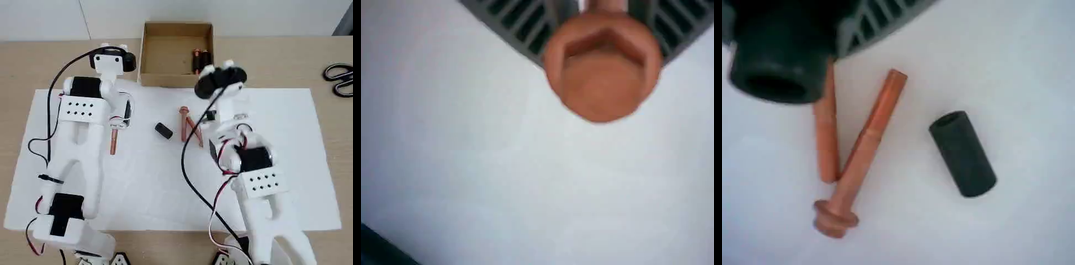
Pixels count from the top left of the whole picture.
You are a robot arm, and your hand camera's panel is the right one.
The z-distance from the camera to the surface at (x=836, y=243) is 21.8 cm.
